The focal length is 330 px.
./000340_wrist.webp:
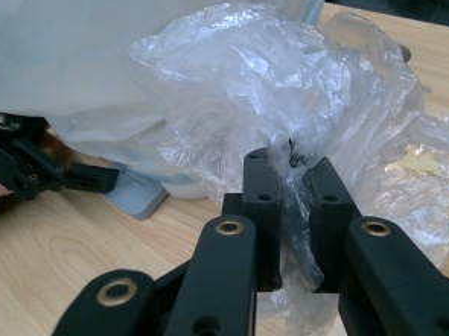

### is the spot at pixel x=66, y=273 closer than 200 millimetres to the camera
No.

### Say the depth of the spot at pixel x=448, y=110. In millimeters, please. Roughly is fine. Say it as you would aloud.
Three hundred four millimetres.

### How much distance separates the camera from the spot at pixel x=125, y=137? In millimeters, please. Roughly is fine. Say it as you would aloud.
Two hundred seven millimetres.

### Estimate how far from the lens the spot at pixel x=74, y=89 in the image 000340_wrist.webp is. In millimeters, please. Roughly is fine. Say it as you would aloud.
One hundred sixty-eight millimetres.

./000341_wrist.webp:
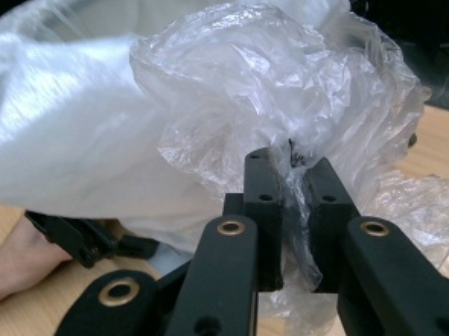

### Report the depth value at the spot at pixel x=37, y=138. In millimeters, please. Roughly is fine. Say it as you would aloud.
One hundred seventy-three millimetres.

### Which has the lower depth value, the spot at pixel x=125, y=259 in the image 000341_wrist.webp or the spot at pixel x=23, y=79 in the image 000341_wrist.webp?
The spot at pixel x=23, y=79 in the image 000341_wrist.webp.

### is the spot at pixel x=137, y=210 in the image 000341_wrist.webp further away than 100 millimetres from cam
Yes.

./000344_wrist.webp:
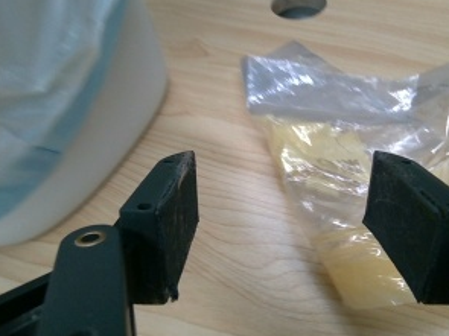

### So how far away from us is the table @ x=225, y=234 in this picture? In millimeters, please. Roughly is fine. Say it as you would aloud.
One hundred eighty millimetres.

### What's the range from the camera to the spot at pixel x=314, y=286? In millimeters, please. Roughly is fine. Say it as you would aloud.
One hundred fifty-six millimetres.

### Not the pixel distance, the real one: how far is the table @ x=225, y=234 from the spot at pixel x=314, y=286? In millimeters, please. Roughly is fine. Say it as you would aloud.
Fifty-three millimetres.

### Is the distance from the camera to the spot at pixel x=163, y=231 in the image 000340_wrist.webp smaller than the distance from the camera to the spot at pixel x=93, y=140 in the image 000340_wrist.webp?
No.

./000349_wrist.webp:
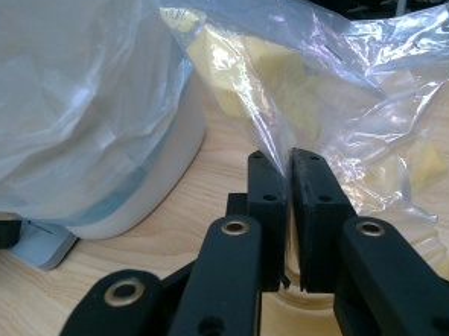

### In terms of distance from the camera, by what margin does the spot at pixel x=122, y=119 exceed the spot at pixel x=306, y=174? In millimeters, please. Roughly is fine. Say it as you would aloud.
One hundred twenty-five millimetres.

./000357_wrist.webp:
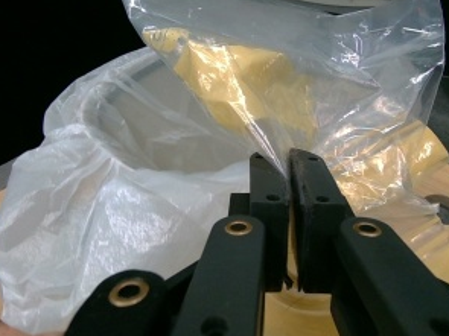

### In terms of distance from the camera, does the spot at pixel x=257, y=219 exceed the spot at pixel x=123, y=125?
No.

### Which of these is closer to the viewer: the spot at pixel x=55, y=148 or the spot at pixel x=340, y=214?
The spot at pixel x=340, y=214.

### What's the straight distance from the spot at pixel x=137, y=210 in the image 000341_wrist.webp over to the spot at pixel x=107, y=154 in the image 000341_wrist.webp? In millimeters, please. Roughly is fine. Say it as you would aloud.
Forty-nine millimetres.

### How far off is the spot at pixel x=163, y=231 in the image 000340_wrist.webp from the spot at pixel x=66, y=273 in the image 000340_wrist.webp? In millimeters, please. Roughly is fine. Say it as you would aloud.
Eighty-two millimetres.

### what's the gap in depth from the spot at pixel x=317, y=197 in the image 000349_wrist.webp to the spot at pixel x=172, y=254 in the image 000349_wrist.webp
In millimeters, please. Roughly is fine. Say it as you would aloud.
One hundred eighty-six millimetres.

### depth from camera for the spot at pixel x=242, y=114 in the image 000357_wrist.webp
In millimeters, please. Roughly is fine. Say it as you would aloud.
One hundred twenty millimetres.

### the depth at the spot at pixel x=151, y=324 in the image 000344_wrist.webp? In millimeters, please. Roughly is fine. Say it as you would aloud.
One hundred sixty-two millimetres.

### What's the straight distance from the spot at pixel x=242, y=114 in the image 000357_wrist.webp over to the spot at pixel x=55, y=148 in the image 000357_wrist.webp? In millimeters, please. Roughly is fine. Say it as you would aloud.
One hundred thirty-three millimetres.

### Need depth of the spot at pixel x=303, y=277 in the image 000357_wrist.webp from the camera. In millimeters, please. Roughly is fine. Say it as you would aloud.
Eighty-one millimetres.

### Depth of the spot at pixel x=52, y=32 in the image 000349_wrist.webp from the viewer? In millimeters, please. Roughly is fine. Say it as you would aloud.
One hundred fifty-four millimetres.

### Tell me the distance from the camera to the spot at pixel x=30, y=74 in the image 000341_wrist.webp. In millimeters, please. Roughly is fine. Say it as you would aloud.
One hundred seventy-nine millimetres.

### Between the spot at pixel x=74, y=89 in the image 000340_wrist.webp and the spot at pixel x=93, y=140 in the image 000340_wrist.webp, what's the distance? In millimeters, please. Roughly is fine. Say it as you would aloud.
Fifty-five millimetres.

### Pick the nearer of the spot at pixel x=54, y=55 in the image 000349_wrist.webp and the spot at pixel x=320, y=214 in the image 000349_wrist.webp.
The spot at pixel x=320, y=214 in the image 000349_wrist.webp.

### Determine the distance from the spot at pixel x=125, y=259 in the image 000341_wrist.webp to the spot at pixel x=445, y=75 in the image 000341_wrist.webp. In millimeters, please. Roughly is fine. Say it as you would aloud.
One thousand six hundred fifty millimetres.

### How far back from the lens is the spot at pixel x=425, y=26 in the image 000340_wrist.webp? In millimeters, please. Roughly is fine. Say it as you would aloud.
Three hundred ninety-two millimetres.

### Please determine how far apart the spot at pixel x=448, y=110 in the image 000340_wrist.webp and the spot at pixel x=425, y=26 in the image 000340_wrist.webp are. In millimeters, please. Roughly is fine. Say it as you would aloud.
One hundred fifty-four millimetres.

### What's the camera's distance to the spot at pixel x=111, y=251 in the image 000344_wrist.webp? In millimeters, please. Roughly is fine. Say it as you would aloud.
Sixty-six millimetres.

